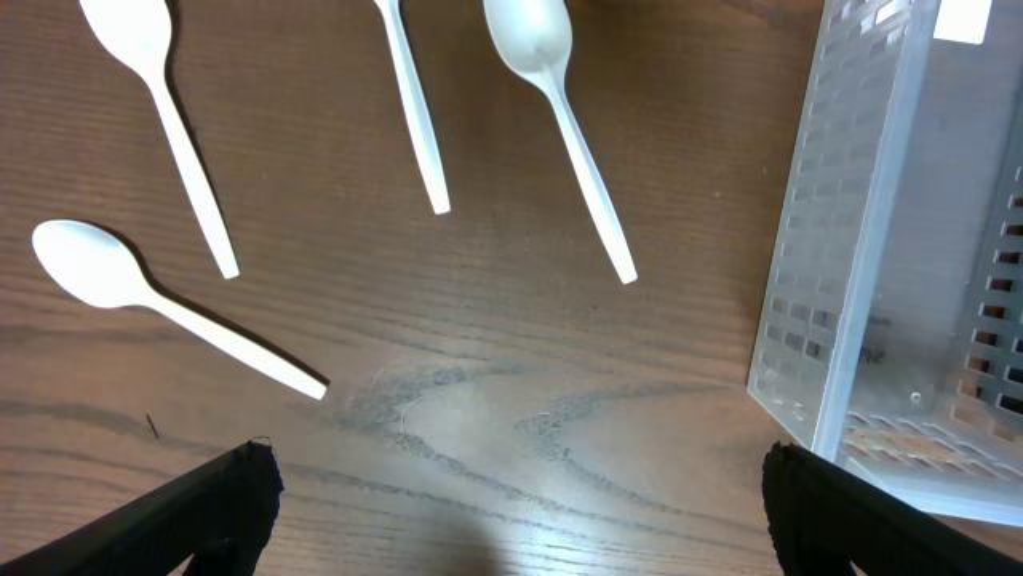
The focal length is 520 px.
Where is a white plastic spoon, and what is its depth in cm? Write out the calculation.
Location: (87, 258)
Edge pixels: (35, 232), (321, 396)
Span in pixels = sqrt((321 - 35)**2 + (396 - 232)**2) = 330 px
Actual span ~ 16.7 cm
Depth = focal length * actual span / span in pixels = 520 * 16.7 / 330 = 26.3 cm
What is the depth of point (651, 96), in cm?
25.7
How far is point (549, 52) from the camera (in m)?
0.25
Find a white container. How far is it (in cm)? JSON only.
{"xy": [886, 370], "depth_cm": 27.1}
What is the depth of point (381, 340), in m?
0.27
